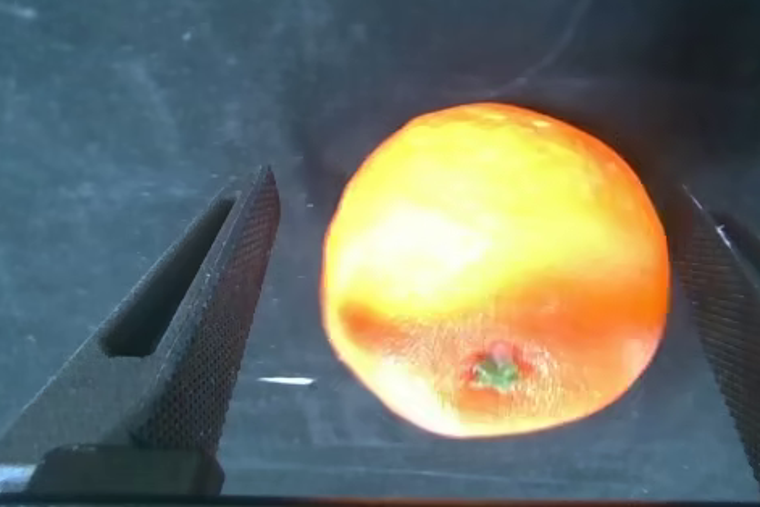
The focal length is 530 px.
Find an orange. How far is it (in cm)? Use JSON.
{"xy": [496, 278], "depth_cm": 8.7}
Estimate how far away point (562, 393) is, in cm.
9.6
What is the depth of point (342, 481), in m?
0.24
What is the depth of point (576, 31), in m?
0.11
